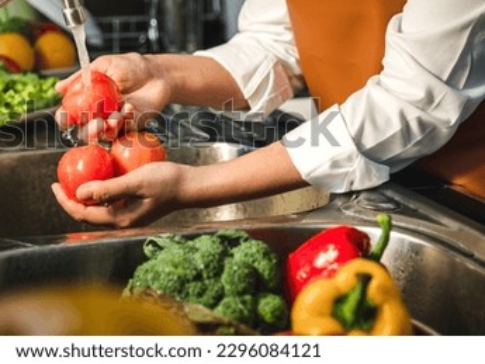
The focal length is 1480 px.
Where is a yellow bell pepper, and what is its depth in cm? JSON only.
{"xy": [352, 304], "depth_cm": 121.8}
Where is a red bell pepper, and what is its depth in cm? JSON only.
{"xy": [332, 253], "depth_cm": 128.1}
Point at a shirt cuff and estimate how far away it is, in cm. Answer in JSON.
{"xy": [332, 155], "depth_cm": 160.1}
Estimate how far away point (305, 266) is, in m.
1.300
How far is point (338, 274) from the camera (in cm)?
124.5
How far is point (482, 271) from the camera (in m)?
1.392
